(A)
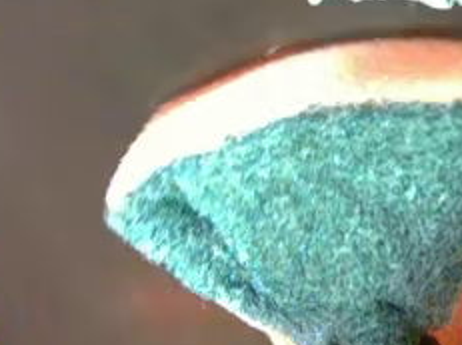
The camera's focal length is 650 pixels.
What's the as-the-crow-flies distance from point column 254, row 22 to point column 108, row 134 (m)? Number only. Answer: 0.034
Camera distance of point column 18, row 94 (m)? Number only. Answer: 0.125
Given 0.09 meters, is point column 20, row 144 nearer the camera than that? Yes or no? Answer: no
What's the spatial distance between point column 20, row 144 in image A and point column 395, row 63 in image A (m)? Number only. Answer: 0.071
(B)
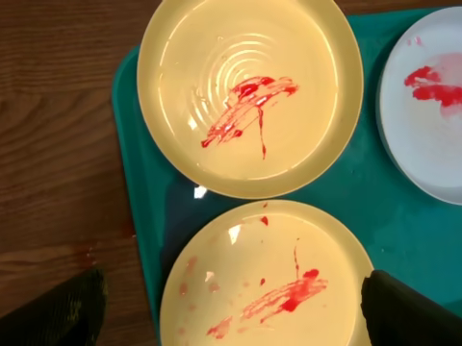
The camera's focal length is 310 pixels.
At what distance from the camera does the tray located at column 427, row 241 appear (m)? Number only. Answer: 0.303
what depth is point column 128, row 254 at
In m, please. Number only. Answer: 0.264
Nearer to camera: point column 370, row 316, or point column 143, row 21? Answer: point column 370, row 316
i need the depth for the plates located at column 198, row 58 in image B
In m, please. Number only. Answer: 0.254
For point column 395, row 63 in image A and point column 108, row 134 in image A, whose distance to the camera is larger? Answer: point column 108, row 134 in image A
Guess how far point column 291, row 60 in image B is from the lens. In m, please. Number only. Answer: 0.268
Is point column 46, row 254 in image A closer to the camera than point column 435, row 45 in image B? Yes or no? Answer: yes
